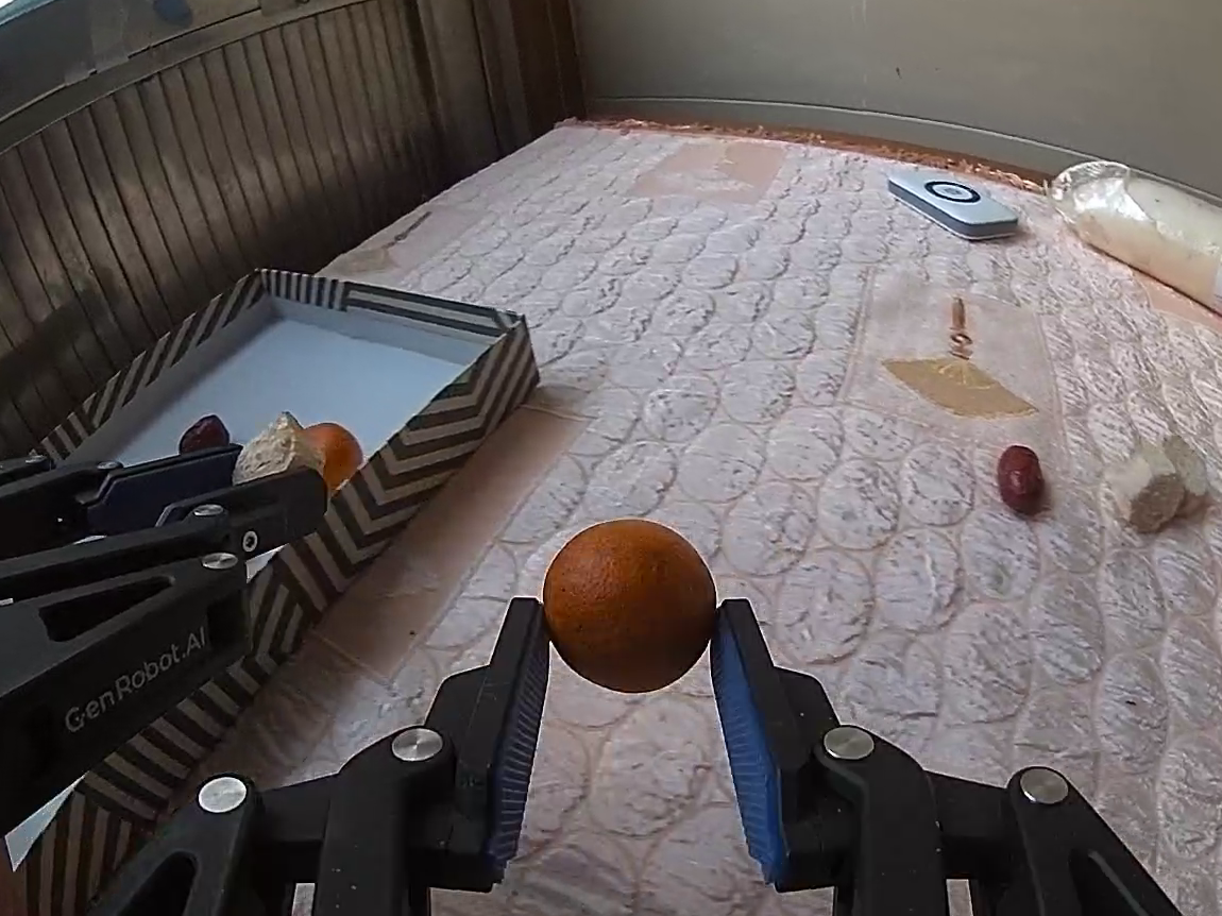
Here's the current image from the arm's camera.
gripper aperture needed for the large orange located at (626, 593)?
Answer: about 3.1 cm
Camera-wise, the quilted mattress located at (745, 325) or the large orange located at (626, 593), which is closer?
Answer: the large orange
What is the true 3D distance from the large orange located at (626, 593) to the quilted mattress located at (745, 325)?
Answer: about 23.2 cm
